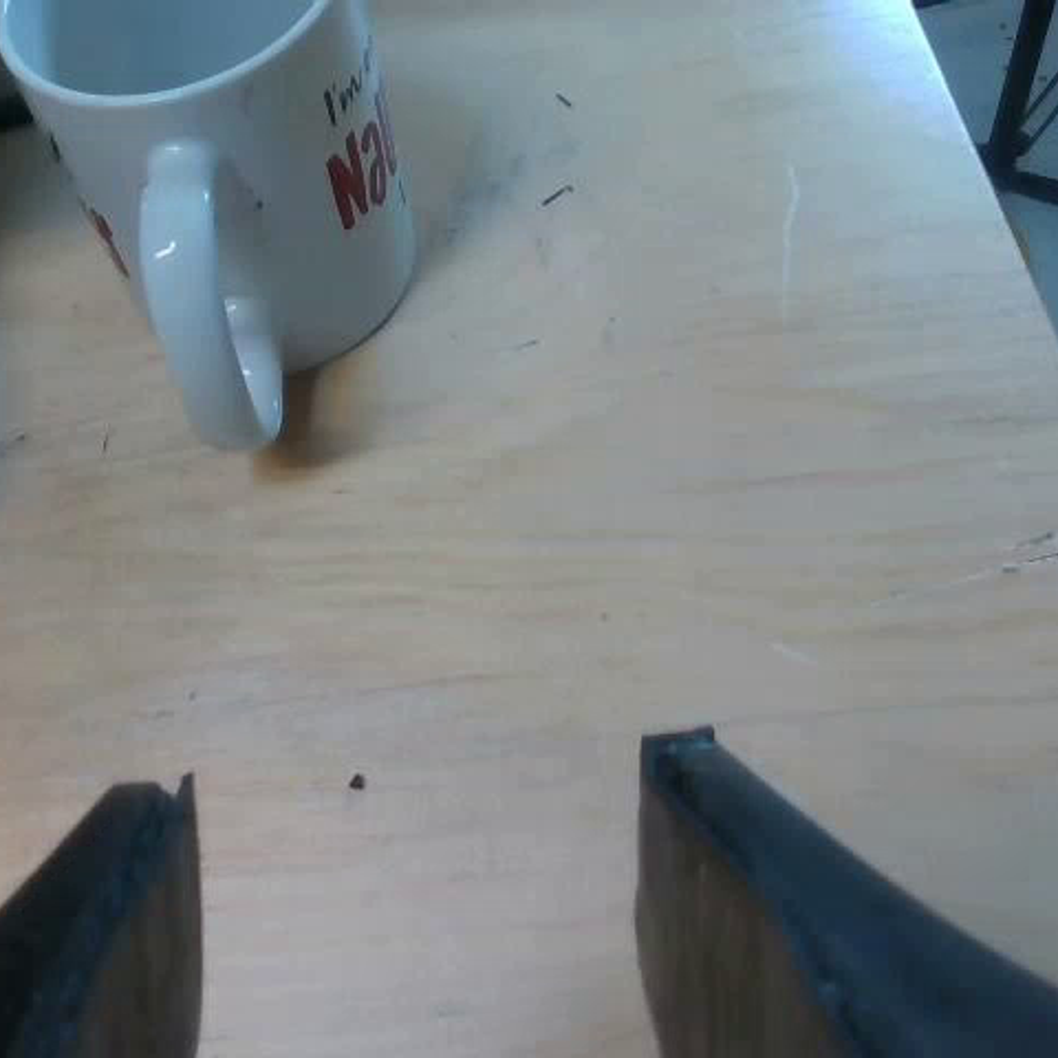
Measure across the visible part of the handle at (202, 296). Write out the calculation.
Real span: about 6.7 cm
Endpoints: (155, 150), (251, 448)
Span in the image = sqrt((251 - 155)^2 + (448 - 150)^2) = 313 px
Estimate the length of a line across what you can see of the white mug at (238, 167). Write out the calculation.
Real span: about 7.3 cm
Endpoints: (104, 237), (382, 93)
Span in the image = sqrt((382 - 104)^2 + (237 - 93)^2) = 313 px
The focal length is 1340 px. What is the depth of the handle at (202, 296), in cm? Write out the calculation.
Depth = focal length * real span / span in the image = 1340 * 6.7 / 313 = 28.7 cm
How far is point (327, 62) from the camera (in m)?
0.286
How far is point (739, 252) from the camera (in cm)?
34.4
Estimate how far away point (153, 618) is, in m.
0.322
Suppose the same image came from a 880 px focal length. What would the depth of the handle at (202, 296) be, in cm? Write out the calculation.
Depth = focal length * real span / span in the image = 880 * 6.7 / 313 = 18.8 cm
